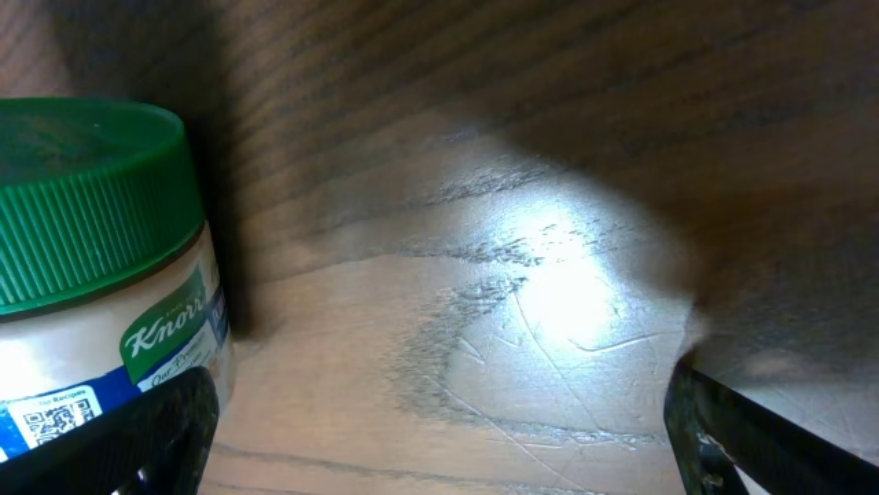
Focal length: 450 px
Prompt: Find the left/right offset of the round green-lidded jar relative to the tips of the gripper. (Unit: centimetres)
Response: left 6.1 cm

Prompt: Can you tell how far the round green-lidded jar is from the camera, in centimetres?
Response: 8.5 cm

